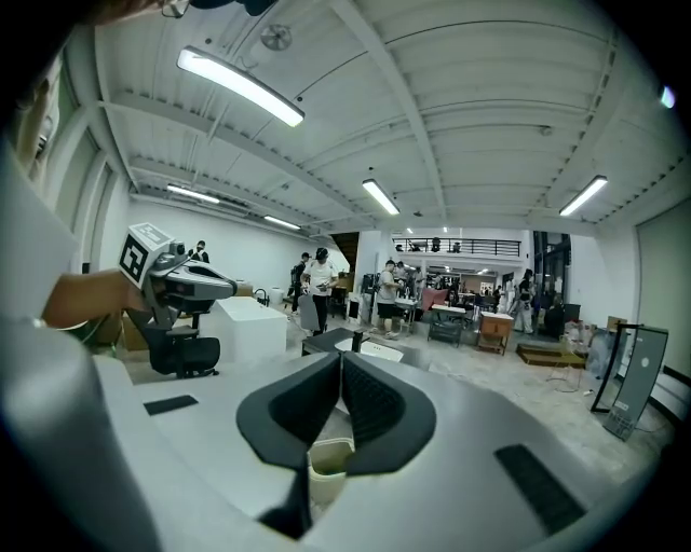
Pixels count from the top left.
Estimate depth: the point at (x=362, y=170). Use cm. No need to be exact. Maybe 230 cm.
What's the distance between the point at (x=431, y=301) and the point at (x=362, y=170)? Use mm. They're about 3226 mm apart.
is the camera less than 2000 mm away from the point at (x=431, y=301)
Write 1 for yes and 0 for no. 0
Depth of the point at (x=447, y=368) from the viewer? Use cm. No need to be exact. Close to 207 cm.
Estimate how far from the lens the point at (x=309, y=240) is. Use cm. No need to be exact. It's roughly 616 cm from the lens.
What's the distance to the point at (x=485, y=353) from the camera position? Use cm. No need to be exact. The depth is 249 cm.
